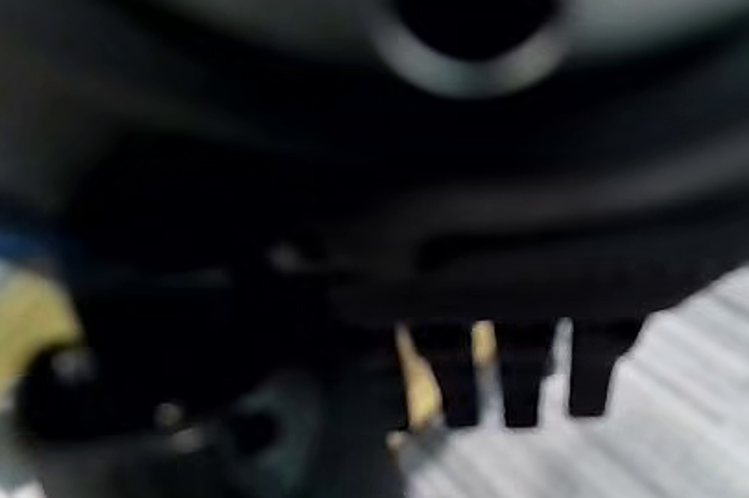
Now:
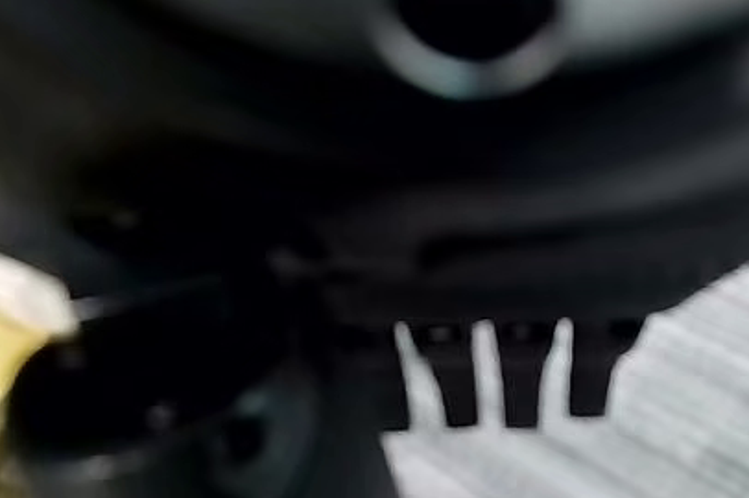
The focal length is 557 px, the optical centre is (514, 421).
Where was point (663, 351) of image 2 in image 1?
out of view
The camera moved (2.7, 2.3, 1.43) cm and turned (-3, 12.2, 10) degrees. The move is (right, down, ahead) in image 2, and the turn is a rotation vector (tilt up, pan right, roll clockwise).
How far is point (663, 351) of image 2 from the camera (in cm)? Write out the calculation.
Match in image 1: out of view, so can't triangulate
Depth ≈ 56.6 cm
